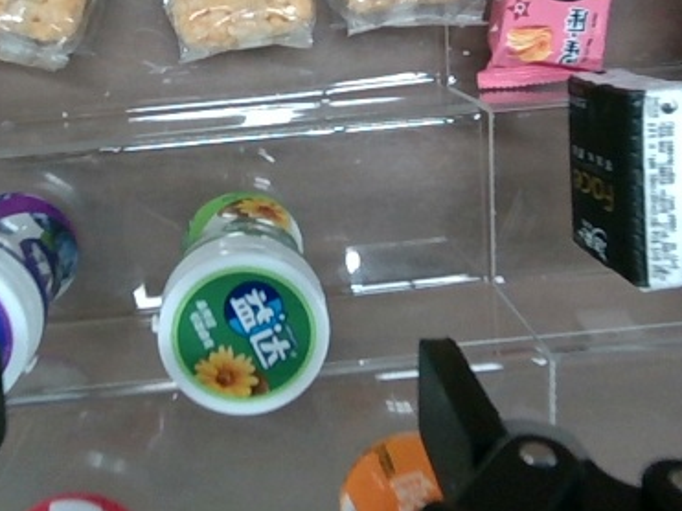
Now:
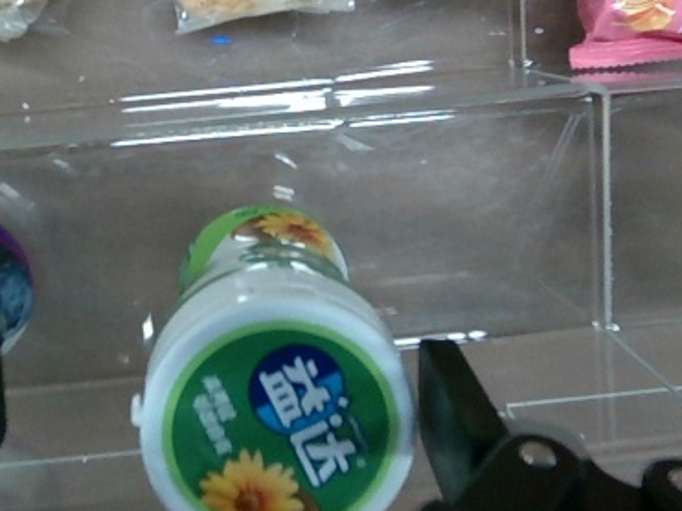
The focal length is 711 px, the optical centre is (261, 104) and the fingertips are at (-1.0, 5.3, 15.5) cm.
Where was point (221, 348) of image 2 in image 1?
[207, 283]
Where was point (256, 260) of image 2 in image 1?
[233, 230]
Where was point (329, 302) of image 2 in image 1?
[275, 257]
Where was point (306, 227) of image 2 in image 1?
[271, 207]
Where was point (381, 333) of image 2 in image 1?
[308, 277]
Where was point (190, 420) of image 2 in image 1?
[188, 327]
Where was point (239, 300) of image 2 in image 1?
[221, 254]
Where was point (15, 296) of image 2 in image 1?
[67, 256]
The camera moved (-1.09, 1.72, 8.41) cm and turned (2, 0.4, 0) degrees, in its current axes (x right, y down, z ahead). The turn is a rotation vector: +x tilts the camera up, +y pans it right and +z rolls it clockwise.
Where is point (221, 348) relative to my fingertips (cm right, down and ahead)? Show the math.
In image 1: (207, 283)
Lens distortion: small
Corrected for the turn = (207, 283) rotated by (-2, -0.4, 0) degrees = (201, 310)
Disparity in y = 310 - 348 = -38 px
Pixels from centre = 310 - 104 = 206 px
Depth = (focal length × move down - pixels from centre × move ahead) / disparity = (711 × 1.72 - 206 × 8.41) / (-38) = (1222.92 - 1732.46) / (-38) = -509.54 / (-38) = 13.4 cm
Right of the camera = (x - centre x) × depth / focal length = (221 - 261) × 13.4 / 711 = -0.8 cm
Down from the camera = (y - centre y) × depth / focal length = (348 - 104) × 13.4 / 711 = 4.6 cm
From the fingertips = (right, down, depth) - fingertips = (-0.8, 4.6, 13.4) - (-1.0, 5.3, 15.5) = (0.2, -0.7, -2.1) cm
Is that point where the fingertips would close? yes
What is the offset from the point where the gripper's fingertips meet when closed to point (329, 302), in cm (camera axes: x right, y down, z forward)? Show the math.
In image 1: (275, 257)
Lens distortion: small
Corrected for the turn = (275, 257) rotated by (-2, -0.4, 0) degrees = (270, 283)
Disparity in x = 270 - 329 = -59 px
Pixels from centre = 270 - 261 = 9 px
Depth = (focal length × move right - pixels from centre × move ahead) / disparity = (711 × (-1.09) - 9 × 8.41) / (-59) = (-774.99 - 75.69) / (-59) = -850.68 / (-59) = 14.4 cm
Right of the camera = (x - centre x) × depth / focal length = (329 - 261) × 14.4 / 711 = 1.4 cm
Down from the camera = (y - centre y) × depth / focal length = (302 - 104) × 14.4 / 711 = 4.0 cm
From the fingertips = (right, down, depth) - fingertips = (1.4, 4.0, 14.4) - (-1.0, 5.3, 15.5) = (2.4, -1.3, -1.1) cm
Is that point where the fingertips would close? maybe
